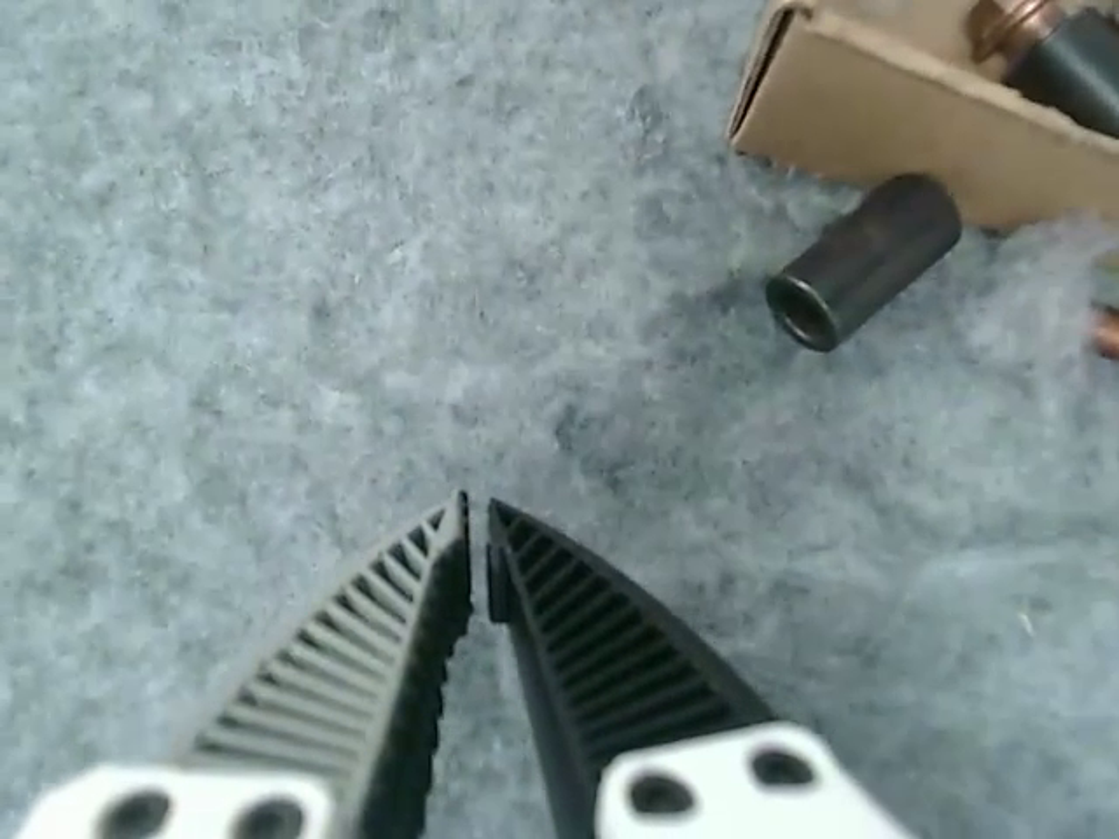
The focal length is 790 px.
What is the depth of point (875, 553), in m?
0.138
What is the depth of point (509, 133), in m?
0.153
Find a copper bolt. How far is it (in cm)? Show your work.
Pixel: (1007, 27)
Edge pixels: (967, 31), (1051, 31)
Size in pixels = 1051 − 967 = 84 px
Physical size ≈ 1.5 cm
Depth = focal length × physical size ÷ size in pixels = 790 × 1.5 ÷ 84 = 14.1 cm
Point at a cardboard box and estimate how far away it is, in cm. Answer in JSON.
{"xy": [864, 91], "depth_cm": 12.7}
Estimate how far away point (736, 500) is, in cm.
14.0
